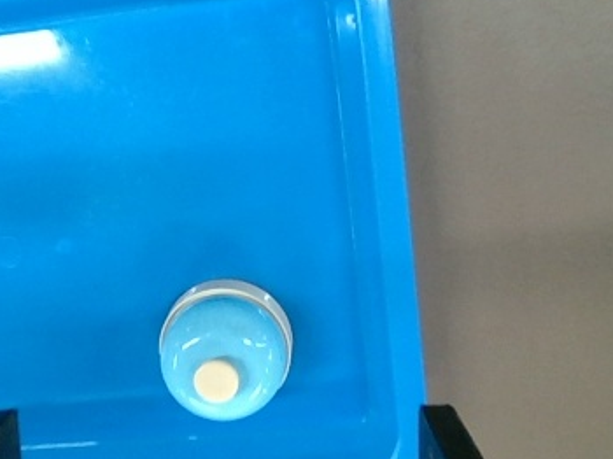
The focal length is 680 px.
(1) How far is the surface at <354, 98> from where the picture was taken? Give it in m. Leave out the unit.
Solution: 0.290
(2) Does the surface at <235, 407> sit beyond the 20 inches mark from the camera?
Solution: no
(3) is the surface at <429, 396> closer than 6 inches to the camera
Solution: no
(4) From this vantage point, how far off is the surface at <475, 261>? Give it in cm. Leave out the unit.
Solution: 32.8
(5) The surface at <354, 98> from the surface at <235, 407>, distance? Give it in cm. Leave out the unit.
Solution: 14.5
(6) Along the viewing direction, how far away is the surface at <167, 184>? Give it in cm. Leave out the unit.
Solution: 31.8
